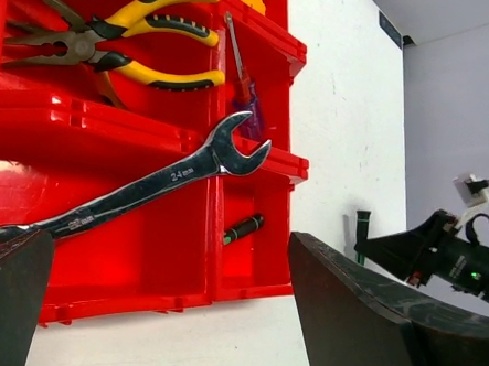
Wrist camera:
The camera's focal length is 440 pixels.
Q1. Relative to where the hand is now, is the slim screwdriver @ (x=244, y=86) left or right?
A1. Right

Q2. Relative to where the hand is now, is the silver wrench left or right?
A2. Right

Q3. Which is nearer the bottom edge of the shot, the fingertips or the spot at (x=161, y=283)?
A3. The spot at (x=161, y=283)

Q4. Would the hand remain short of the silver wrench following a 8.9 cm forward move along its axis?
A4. Yes

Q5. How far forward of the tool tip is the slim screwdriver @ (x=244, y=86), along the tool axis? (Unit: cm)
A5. 24.5 cm

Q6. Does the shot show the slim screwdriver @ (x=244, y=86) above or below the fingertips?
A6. Above

